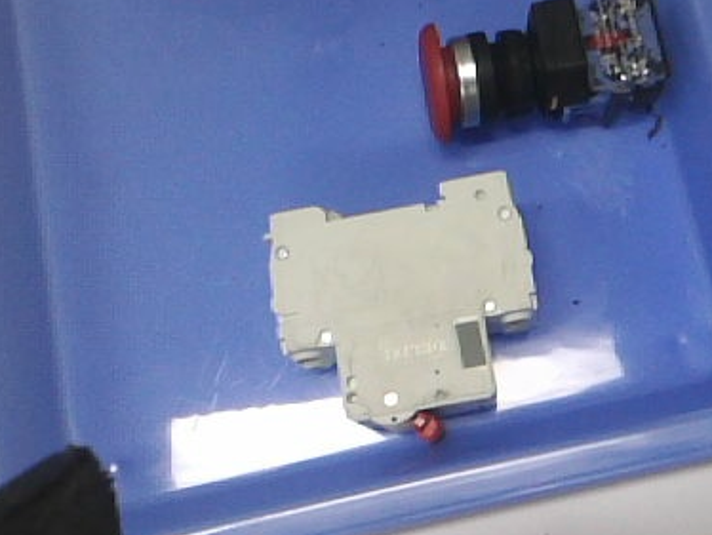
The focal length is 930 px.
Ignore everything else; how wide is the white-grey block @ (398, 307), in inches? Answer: Around 3.0in across.
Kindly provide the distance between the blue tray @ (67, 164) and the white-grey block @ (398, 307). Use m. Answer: 0.138m or so.
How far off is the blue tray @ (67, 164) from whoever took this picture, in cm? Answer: Roughly 32.4cm from the viewpoint.
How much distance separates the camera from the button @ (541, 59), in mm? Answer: 291mm or so.
